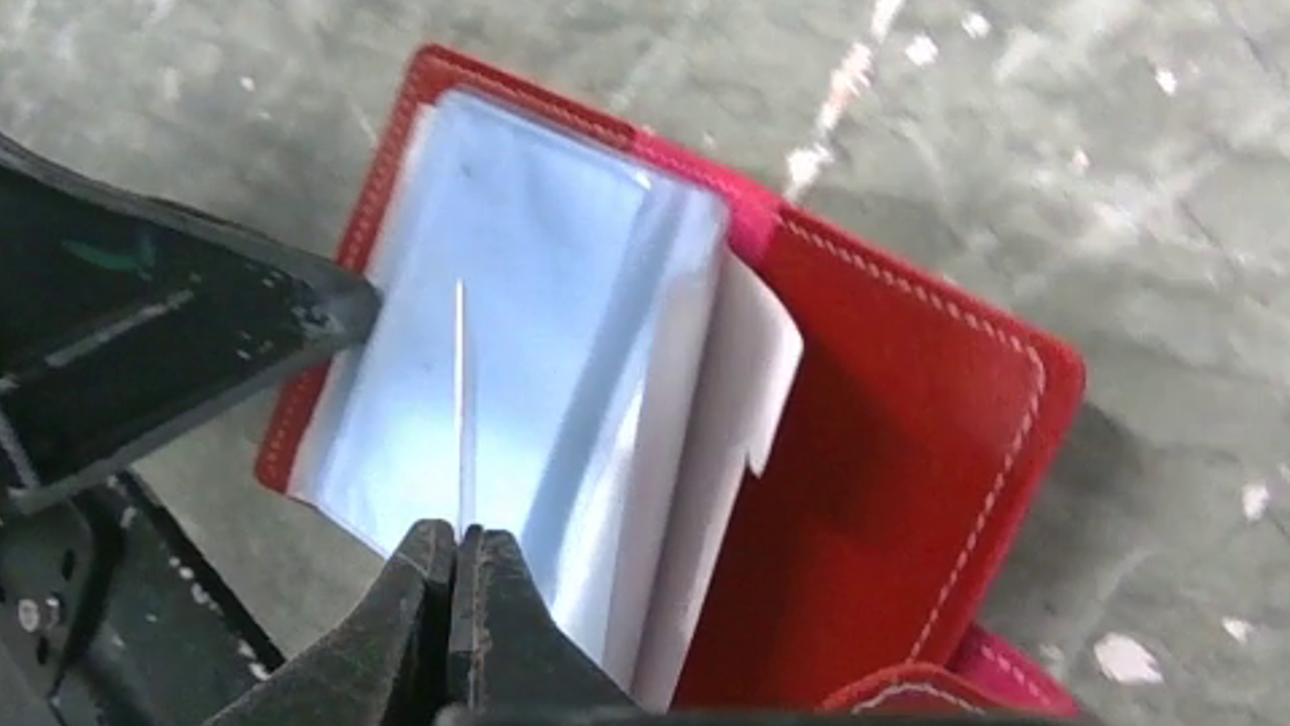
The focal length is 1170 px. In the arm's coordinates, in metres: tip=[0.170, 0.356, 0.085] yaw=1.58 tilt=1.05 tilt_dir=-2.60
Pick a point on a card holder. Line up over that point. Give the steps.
Card holder: pixel (939, 391)
Spot straight below the gripper: (733, 515)
Offset right in the image ≈ 0.033 m
Offset up in the image ≈ 0.022 m
Image right, in the arm's axes = (cos(yaw), sin(yaw)) = (cos(1.58), sin(1.58)) = (-0.009, 1.000)
Image up, in the arm's axes = (-sin(yaw), cos(yaw)) = (-1.000, -0.009)
Move = offset right × image right + offset up × image up = 0.033 × (-0.009, 1.000) + 0.022 × (-1.000, -0.009) = (-0.022, 0.033) m
New position = tip + move = (0.170, 0.356) + (-0.022, 0.033) = (0.148, 0.389) m
Length of the move = √((-0.022)² + 0.033²) = 0.040 m
Lined up before moving (within 0.02 m)? 0.040 ≥ 0.02, so no
